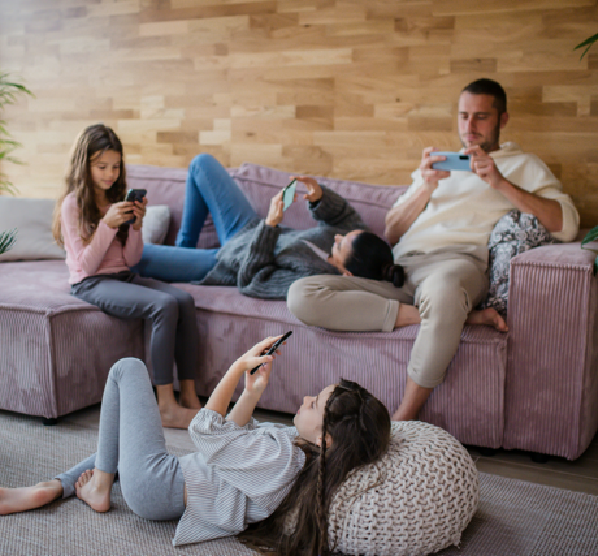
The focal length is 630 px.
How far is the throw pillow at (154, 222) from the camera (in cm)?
297.7
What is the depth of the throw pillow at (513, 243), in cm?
217.2
